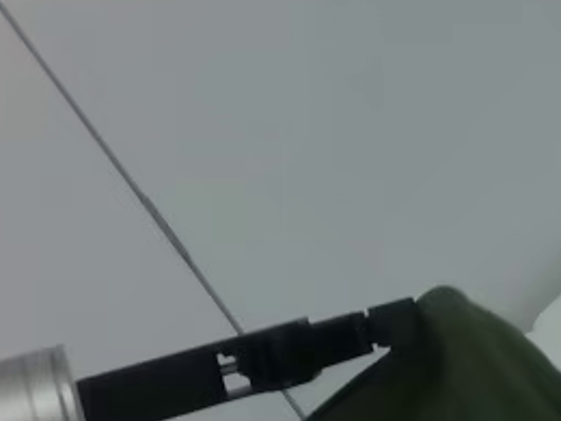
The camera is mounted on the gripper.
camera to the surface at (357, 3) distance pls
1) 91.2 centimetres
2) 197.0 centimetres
1

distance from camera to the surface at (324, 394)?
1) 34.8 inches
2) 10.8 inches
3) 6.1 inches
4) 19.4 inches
1

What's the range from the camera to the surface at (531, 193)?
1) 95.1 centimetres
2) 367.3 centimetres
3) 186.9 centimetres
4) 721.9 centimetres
1

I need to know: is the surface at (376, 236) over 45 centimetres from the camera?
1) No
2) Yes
2

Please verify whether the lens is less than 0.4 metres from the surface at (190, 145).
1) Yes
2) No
2

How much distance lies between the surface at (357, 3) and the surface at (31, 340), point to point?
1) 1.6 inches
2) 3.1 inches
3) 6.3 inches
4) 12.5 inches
4

